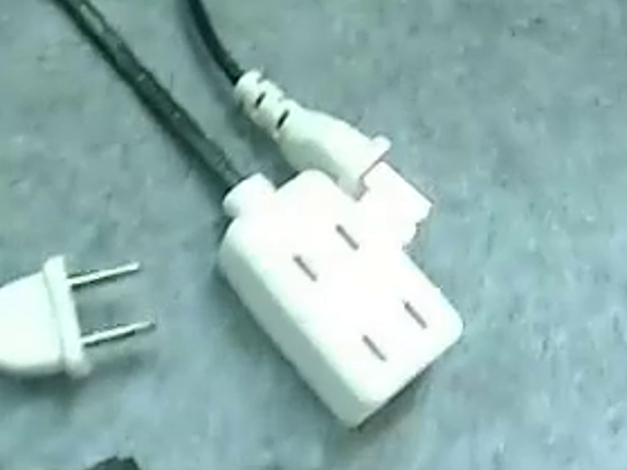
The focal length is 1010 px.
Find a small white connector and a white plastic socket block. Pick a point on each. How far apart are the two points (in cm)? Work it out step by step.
Small white connector: pixel (25, 331), depth ≈ 21.3 cm
White plastic socket block: pixel (311, 259), depth ≈ 21.6 cm
Gap in the image plane ≈ 6.2 cm
Depth gap = 21.6 − 21.3 = 0.3 cm
Total distance = √(gap in the image plane² + depth gap²) = √(6.2² + 0.3²) = 6.2 cm
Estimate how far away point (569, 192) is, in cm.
26.0
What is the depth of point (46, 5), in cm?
24.8
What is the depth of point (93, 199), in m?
0.233
